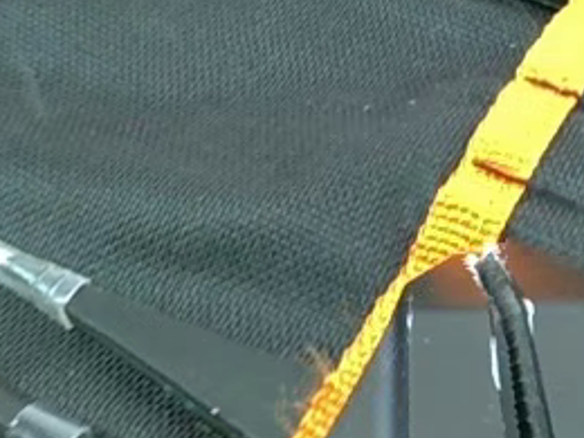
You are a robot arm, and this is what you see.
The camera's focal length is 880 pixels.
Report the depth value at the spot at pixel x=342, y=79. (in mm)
131 mm, roughly.
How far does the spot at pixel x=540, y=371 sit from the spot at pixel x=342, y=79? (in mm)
~72 mm
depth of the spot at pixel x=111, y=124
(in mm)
Estimated at 130 mm.
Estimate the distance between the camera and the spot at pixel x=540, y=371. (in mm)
I'd say 68 mm.
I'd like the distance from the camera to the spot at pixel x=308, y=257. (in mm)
The camera is 111 mm from the spot at pixel x=308, y=257.
